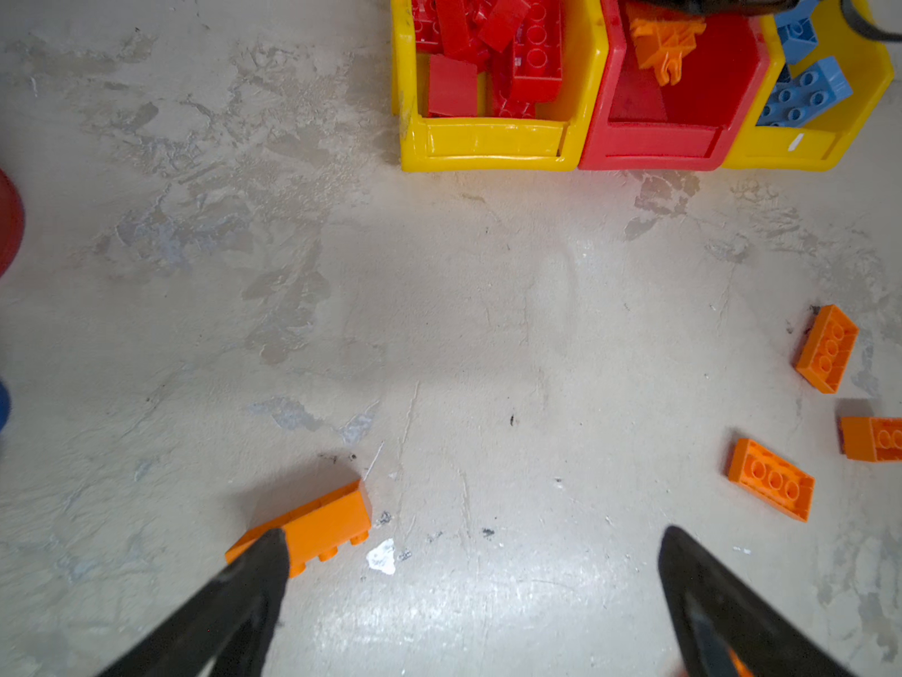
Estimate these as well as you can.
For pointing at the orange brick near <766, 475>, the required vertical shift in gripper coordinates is down.
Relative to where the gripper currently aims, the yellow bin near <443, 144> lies 19 mm to the left and 78 mm up.
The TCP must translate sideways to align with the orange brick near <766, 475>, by 211 mm to the right.
